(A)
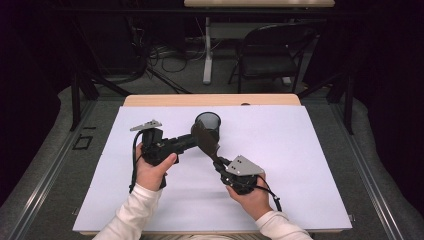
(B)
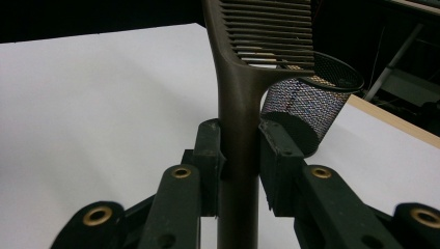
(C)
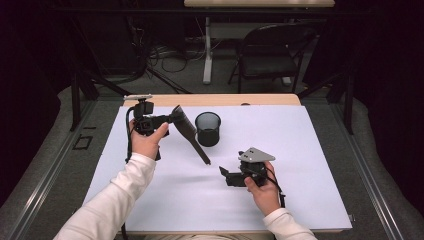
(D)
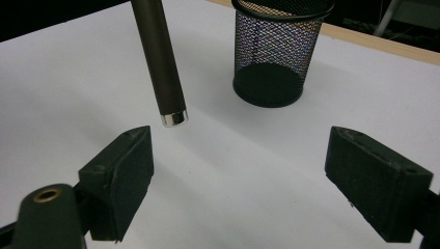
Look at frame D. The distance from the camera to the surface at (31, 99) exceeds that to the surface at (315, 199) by nine centimetres.
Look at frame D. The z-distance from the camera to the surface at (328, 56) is thirty-two centimetres.
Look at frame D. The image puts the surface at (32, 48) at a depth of thirty-five centimetres.
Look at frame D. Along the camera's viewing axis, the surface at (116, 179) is six centimetres out.
